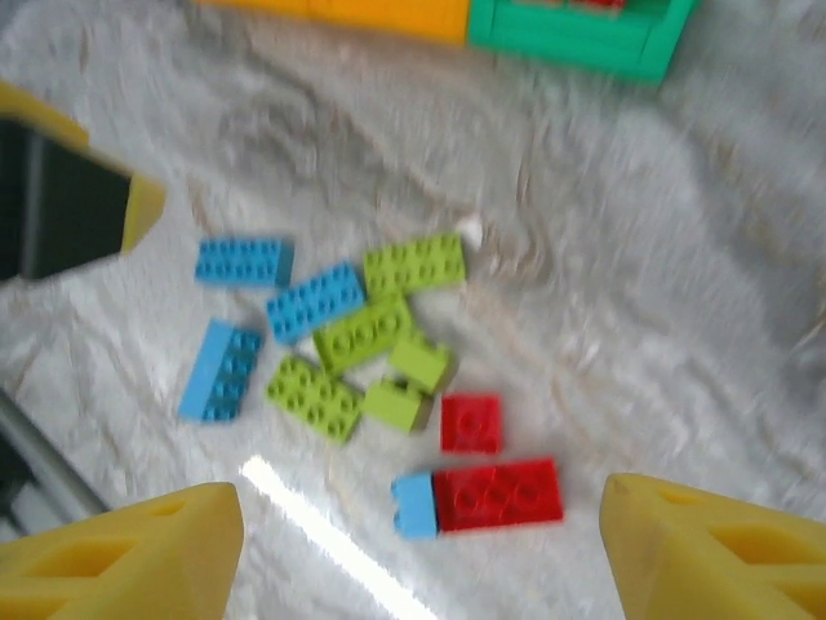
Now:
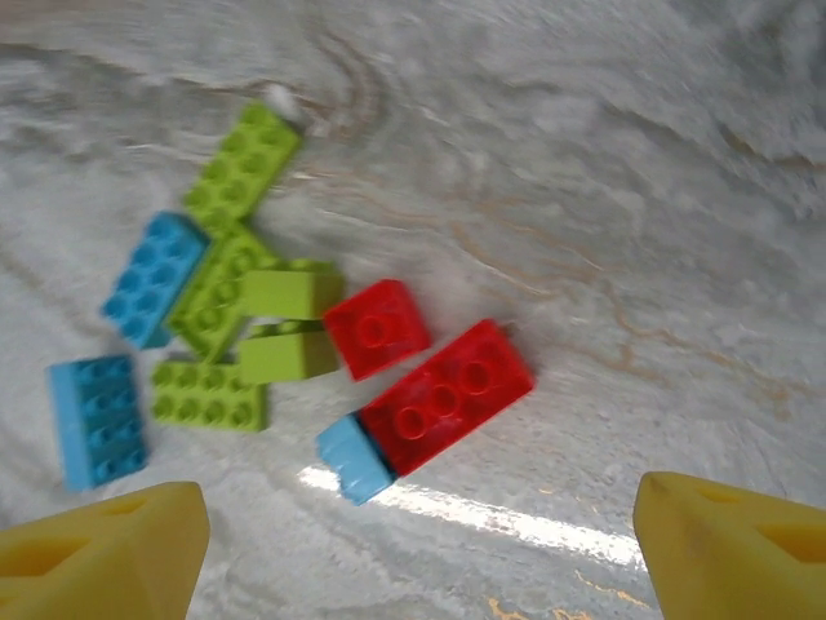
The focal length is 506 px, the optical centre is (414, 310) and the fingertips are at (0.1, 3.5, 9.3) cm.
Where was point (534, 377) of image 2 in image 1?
[560, 512]
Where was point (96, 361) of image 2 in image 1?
[243, 330]
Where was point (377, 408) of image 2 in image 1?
[446, 479]
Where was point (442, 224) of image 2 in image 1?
[546, 374]
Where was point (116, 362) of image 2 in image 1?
[254, 336]
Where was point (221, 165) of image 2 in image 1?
[405, 254]
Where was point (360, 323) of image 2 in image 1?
[462, 414]
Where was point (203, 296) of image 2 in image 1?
[346, 325]
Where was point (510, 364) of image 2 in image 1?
[554, 498]
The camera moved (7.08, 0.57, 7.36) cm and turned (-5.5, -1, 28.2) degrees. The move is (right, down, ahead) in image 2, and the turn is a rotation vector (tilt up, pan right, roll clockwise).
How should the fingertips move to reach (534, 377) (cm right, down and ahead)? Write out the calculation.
In image 1: (560, 512)
Lens distortion: small
With the camera's turn undone = (560, 512) rotated by (5.5, 1, -28.2) degrees = (631, 369)
Parallax in x = 631 − 534 = 97 px
Pixels from centre = 631 − 414 = 217 px
Depth = (focal length × move right − pixels from centre × move ahead) / parallax = (506 × 7.08 − 217 × 7.36) / 97 = (3582.48 − 1597.12) / 97 = 1985.36 / 97 = 20.5 cm
Right of the camera = (x − centre x) × depth / focal length = (534 − 414) × 20.5 / 506 = 4.9 cm
Down from the camera = (y − centre y) × depth / focal length = (377 − 310) × 20.5 / 506 = 2.7 cm
From the fingertips = (right, down, depth) − fingertips = (4.9, 2.7, 20.5) − (0.1, 3.5, 9.3) = (4.8, -0.8, 11.2) cm
Between the fingers? no
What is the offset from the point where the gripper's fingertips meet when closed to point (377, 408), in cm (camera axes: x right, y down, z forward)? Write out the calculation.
In image 1: (446, 479)
Lens distortion: small
With the camera's turn undone = (446, 479) rotated by (5.5, 1, -28.2) degrees = (517, 393)
Parallax in x = 517 − 377 = 140 px
Pixels from centre = 517 − 414 = 103 px
Depth = (focal length × move right − pixels from centre × move ahead) / parallax = (506 × 7.08 − 103 × 7.36) / 140 = (3582.48 − 758.08) / 140 = 2824.4 / 140 = 20.2 cm
Right of the camera = (x − centre x) × depth / focal length = (377 − 414) × 20.2 / 506 = -1.5 cm
Down from the camera = (y − centre y) × depth / focal length = (408 − 310) × 20.2 / 506 = 3.9 cm
From the fingertips = (right, down, depth) − fingertips = (-1.5, 3.9, 20.2) − (0.1, 3.5, 9.3) = (-1.6, 0.4, 10.9) cm
Between the fingers? no
